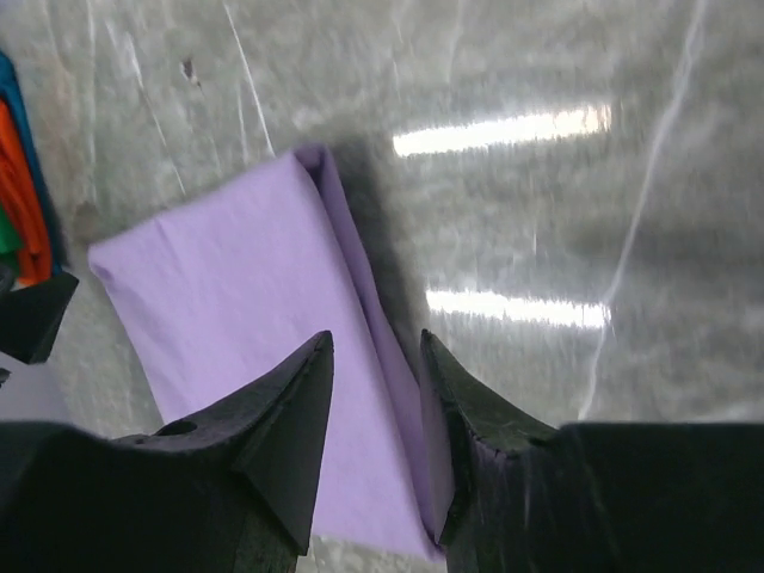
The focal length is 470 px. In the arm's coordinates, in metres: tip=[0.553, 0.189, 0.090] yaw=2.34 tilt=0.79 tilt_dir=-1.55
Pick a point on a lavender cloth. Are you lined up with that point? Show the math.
Lavender cloth: at (219, 285)
Where the gripper would land, going straight down: (475, 281)
Gap right in the image ~ -0.144 m
Gap up in the image ~ -0.026 m
Image right, in the arm's axes = (cos(yaw), sin(yaw)) = (cos(2.34), sin(2.34)) = (-0.696, 0.718)
Image up, in the arm's axes = (-sin(yaw), cos(yaw)) = (-0.718, -0.696)
Move = gap right * image right + gap up * image up = -0.144 * (-0.696, 0.718) + (-0.026) * (-0.718, -0.696) = (0.119, -0.085) m
Goal = tip + move = (0.553, 0.189) + (0.119, -0.085) = (0.672, 0.104) m
Distance to move = sqrt(0.119**2 + (-0.085)**2) = 0.146 m
Lined up (within 0.02 m)? 0.146 >= 0.02, so no
